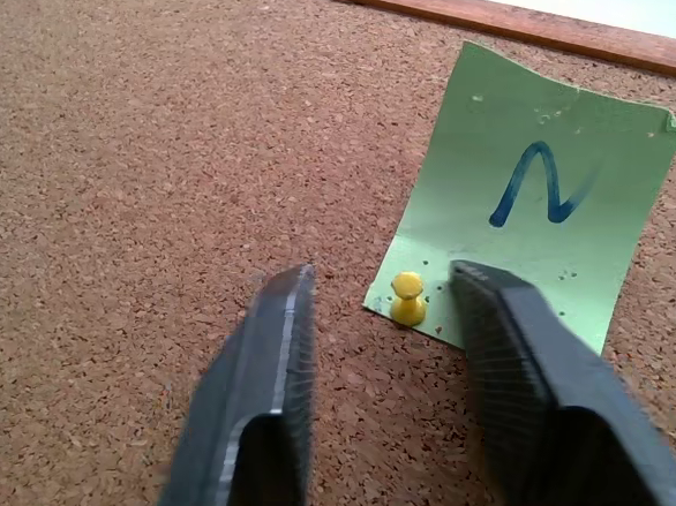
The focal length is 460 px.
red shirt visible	N
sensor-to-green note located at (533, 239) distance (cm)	11
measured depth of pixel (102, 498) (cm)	8
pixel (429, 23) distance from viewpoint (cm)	17
